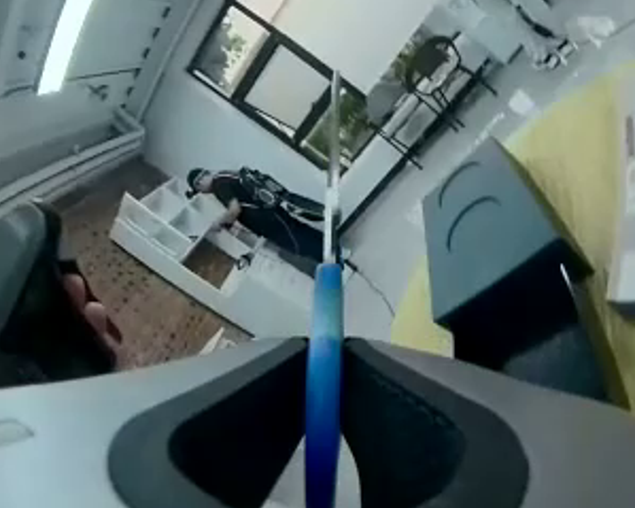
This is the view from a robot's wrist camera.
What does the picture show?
A tilted wide-angle view from a gripper holding a blue-handled tool in a room, with a dark box on a yellow surface and a person in black leaning over a white compartmented unit.

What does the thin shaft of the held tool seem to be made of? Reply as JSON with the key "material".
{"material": "metal"}

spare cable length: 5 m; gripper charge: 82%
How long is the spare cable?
The spare cable is 5 m long.

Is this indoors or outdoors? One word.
Indoors

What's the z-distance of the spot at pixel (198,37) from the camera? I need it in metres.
2.71

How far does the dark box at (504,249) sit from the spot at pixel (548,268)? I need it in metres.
0.05

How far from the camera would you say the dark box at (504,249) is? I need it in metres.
0.28

